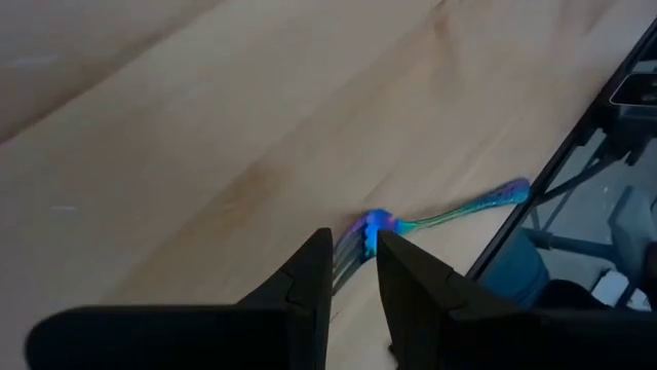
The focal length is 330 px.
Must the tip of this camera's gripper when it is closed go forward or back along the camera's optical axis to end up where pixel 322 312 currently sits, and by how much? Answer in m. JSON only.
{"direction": "back", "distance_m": 0.038}

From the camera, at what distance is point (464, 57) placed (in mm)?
175

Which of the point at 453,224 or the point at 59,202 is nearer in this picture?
the point at 59,202

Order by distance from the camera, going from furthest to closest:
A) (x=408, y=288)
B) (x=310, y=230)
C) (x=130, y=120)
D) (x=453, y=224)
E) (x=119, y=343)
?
(x=453, y=224) > (x=310, y=230) > (x=130, y=120) > (x=408, y=288) > (x=119, y=343)

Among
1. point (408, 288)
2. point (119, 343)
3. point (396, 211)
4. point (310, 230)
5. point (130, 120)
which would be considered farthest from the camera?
point (396, 211)

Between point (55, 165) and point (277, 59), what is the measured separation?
0.075m

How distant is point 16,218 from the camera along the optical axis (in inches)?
3.47

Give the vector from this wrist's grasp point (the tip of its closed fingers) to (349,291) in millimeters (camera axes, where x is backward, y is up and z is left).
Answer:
(-58, -33, 1)

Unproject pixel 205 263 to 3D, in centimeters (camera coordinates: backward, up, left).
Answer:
(-12.1, -2.8, 4.6)

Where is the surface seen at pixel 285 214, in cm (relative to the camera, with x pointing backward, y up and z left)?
(-13.6, -1.1, 1.8)

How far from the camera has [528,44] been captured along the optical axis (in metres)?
0.207

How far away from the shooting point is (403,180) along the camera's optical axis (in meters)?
0.171

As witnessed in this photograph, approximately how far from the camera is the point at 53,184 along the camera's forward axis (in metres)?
0.091

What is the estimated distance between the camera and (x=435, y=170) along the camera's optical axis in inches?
7.24

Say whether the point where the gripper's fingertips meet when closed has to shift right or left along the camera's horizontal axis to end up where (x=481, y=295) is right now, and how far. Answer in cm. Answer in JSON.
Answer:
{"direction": "right", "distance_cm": 1.9}

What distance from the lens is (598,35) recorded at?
0.856ft

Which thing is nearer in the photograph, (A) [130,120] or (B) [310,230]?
(A) [130,120]

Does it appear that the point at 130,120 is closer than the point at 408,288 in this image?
No

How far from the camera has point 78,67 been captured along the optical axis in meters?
0.088

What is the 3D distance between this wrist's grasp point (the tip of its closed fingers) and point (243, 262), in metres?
0.050

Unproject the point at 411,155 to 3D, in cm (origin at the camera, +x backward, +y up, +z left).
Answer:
(-17.0, 1.6, -4.1)

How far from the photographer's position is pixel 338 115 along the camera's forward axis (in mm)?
139

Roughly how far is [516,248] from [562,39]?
0.154 metres

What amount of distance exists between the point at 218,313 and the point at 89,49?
0.091 metres

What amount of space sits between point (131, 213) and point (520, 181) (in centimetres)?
24.2

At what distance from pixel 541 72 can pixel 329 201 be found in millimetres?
184

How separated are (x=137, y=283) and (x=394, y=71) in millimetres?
132
